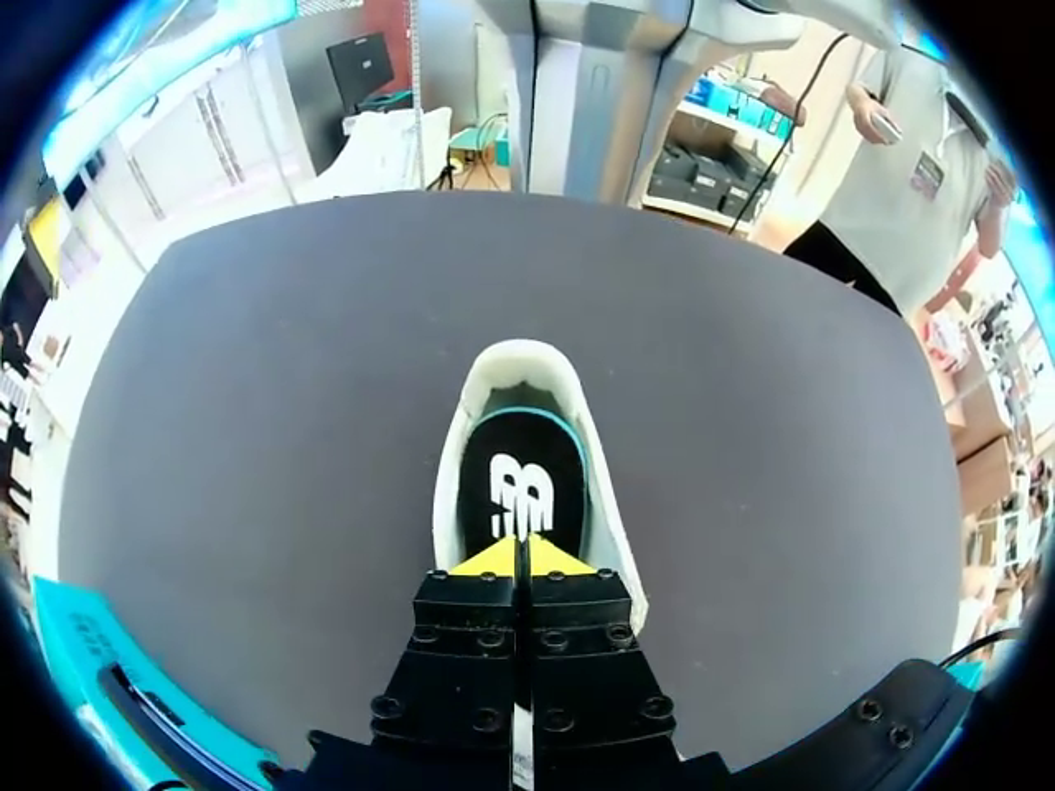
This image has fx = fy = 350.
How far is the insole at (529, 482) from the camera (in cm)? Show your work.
Real span ≈ 5.7 cm
Edges: (460, 482), (586, 482)
Apparent span = 586 - 460 = 126 px
Distance from the camera = focal length · real span / apparent span = 350 · 5.7 / 126 = 15.8 cm
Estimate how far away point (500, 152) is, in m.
0.931
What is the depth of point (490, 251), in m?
0.335
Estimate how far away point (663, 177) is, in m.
1.417
